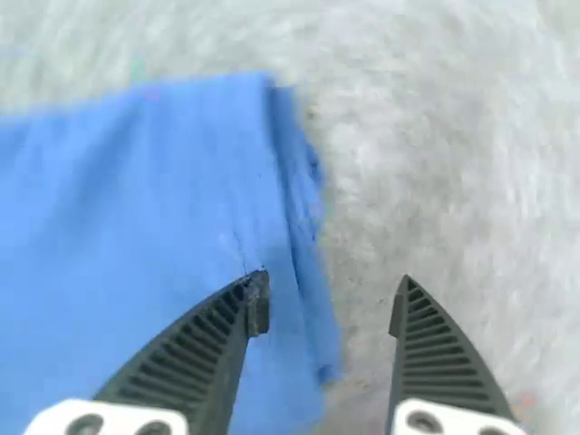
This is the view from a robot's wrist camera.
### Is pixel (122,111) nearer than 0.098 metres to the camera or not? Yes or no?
no

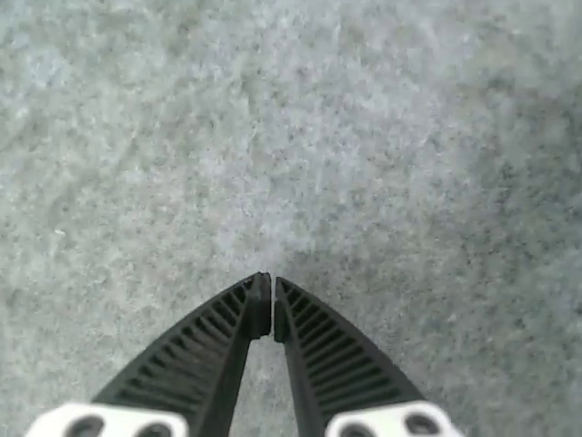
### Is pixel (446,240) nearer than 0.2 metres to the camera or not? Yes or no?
yes

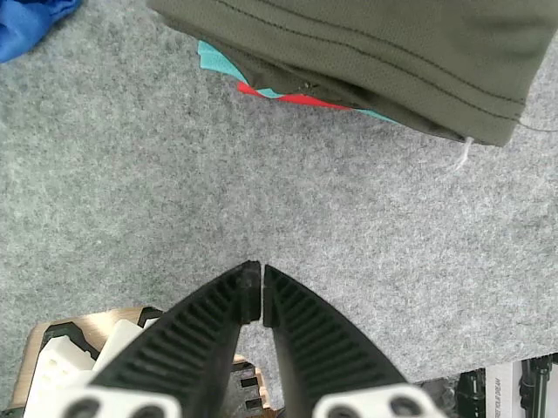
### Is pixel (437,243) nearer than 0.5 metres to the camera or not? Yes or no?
yes

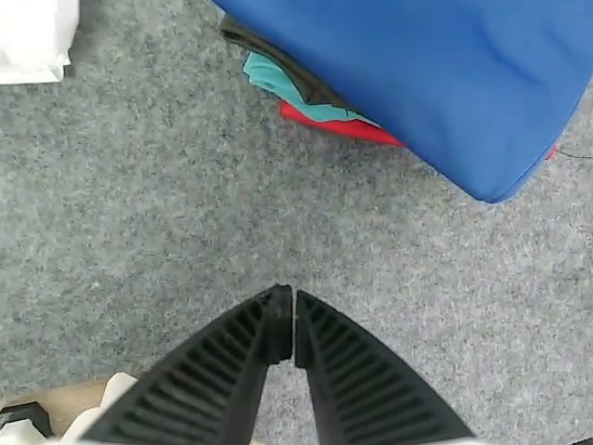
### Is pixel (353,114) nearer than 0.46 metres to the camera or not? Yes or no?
yes

